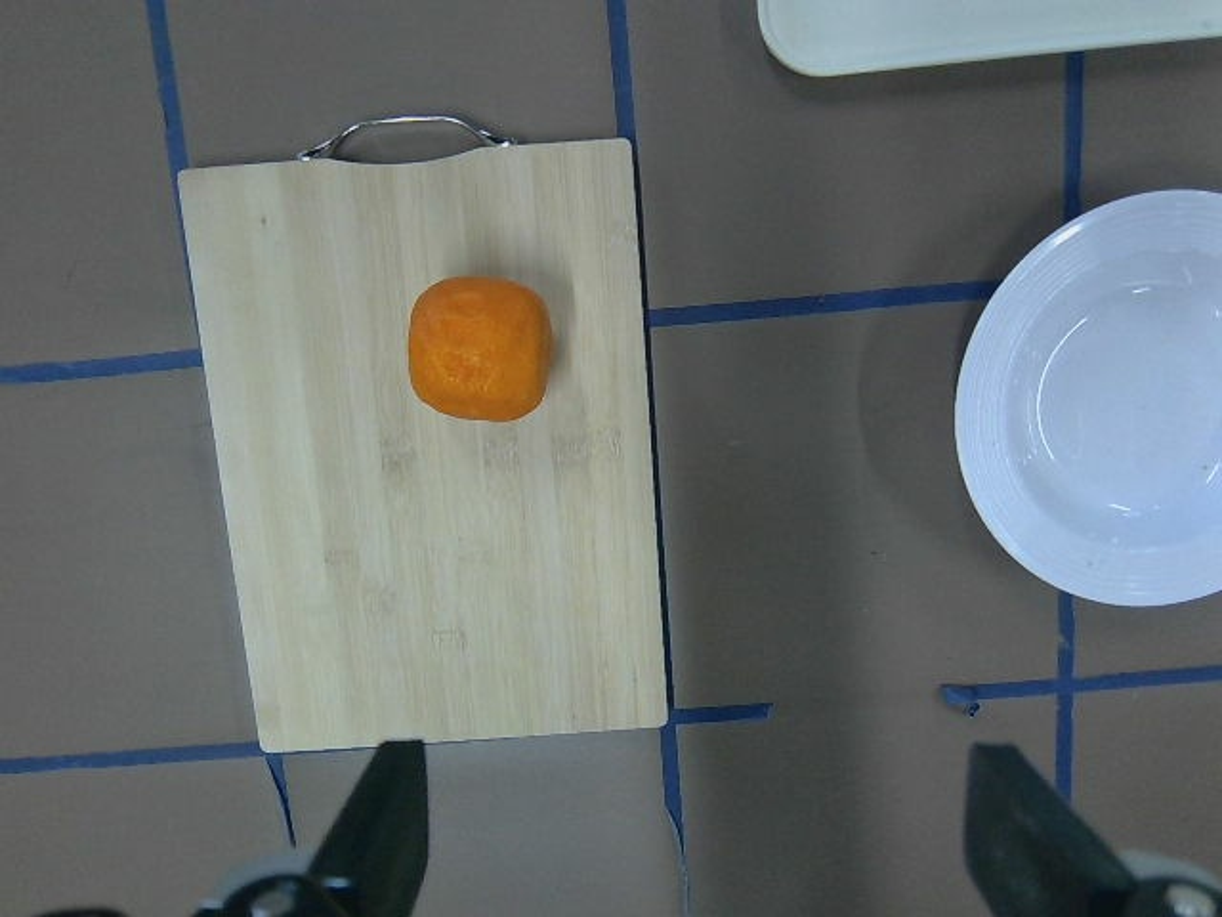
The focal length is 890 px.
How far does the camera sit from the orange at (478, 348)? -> Roughly 41.7 cm
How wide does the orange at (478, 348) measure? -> Roughly 7.0 cm
